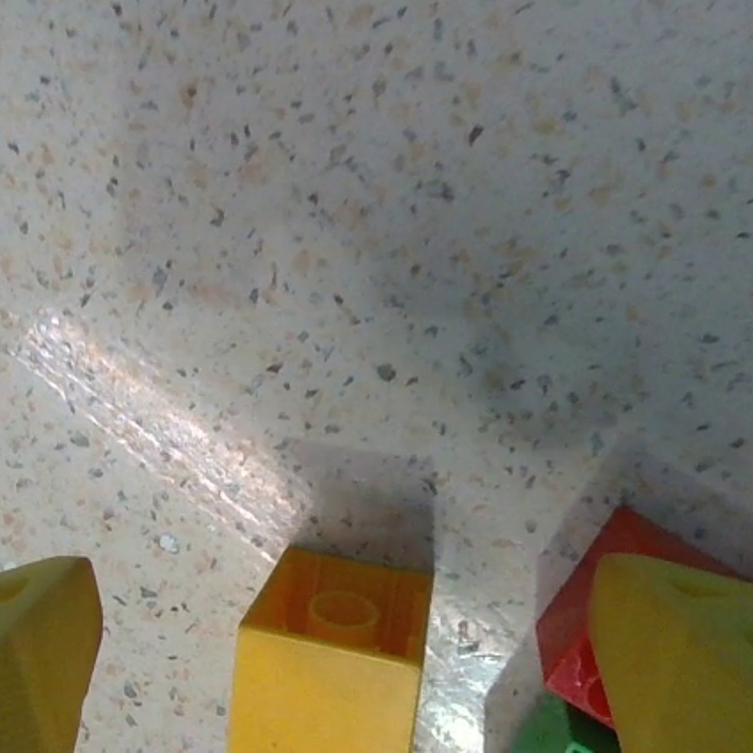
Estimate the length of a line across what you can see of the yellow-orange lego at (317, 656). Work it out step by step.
Actual span: about 3.1 cm
Edges: (236, 647), (422, 669)
Span in the image = sqrt((422 - 236)^2 + (669 - 647)^2) = 187 px
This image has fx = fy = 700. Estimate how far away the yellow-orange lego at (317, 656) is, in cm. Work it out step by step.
Distance = focal length * actual span / span in the image = 700 * 3.1 / 187 = 11.6 cm
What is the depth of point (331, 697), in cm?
11.6
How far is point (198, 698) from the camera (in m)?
0.157
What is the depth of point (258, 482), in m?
0.147
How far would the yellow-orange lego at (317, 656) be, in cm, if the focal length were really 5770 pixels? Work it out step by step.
Distance = focal length * actual span / span in the image = 5770 * 3.1 / 187 = 95.7 cm
